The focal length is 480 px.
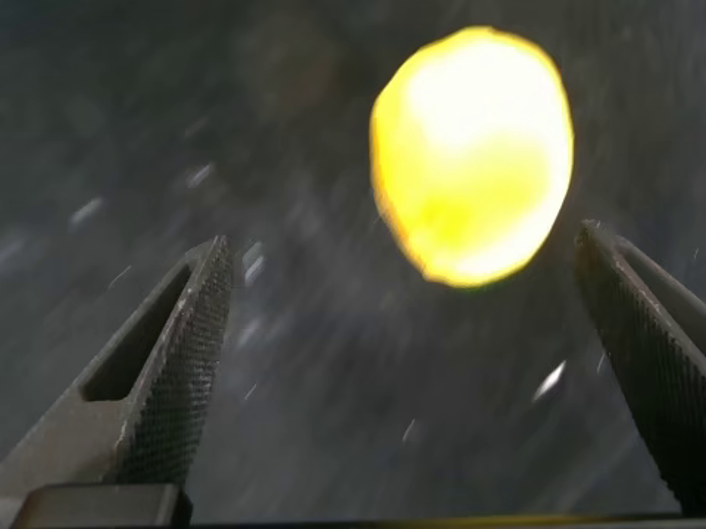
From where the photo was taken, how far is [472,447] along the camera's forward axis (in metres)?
0.213

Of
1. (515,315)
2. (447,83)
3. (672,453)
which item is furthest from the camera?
(515,315)

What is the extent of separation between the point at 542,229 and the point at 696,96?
147 mm

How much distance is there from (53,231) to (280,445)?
0.363 feet

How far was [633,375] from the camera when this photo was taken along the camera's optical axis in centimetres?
9.2

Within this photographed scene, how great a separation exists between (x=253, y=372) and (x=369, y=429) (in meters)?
0.055

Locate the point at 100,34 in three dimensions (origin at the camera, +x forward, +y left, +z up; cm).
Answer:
(15.1, 8.0, 7.3)

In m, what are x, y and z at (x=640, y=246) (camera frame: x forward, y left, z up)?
(0.230, -0.142, 0.009)

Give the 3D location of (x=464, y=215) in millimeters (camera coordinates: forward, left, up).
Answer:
(150, -35, 16)

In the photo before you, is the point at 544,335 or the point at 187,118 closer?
the point at 187,118

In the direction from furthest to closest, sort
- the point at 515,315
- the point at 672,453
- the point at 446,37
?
the point at 515,315
the point at 446,37
the point at 672,453

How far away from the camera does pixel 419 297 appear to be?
197mm

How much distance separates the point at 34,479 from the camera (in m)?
0.068

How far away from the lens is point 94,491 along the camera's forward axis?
65 mm

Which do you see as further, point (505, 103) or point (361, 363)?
point (361, 363)

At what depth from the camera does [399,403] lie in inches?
7.85

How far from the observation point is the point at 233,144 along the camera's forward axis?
167 millimetres

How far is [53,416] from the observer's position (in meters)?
0.077

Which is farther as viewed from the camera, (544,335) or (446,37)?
(544,335)

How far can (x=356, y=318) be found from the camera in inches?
7.45

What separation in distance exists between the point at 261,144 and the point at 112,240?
60 mm

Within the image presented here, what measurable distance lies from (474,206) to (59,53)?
13.8 cm

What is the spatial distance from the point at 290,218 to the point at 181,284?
7.4 centimetres
